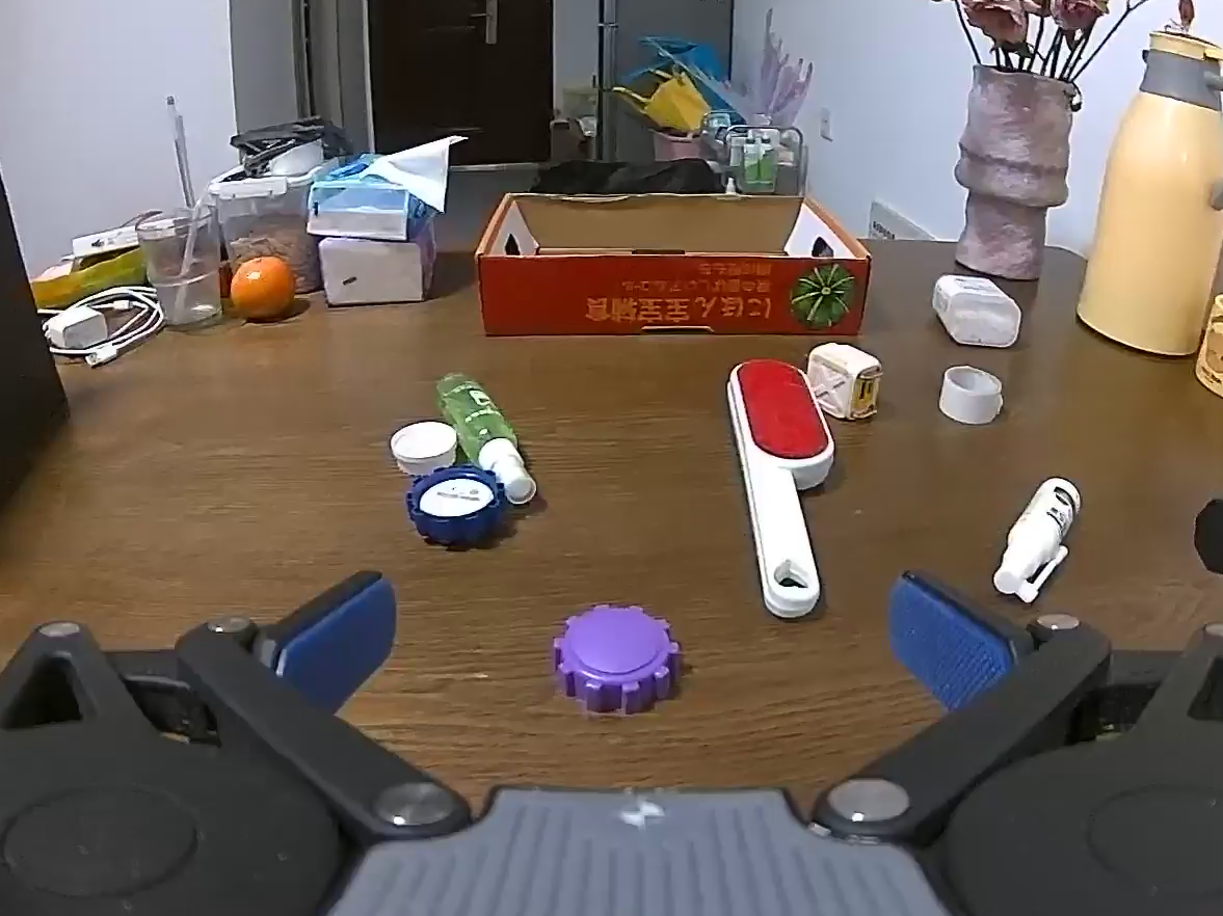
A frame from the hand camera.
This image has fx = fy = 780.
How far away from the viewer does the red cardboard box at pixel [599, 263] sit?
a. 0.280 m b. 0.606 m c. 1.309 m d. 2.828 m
b
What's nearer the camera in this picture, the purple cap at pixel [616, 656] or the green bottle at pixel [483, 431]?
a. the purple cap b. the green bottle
a
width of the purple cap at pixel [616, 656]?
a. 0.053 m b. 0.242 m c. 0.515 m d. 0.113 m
a
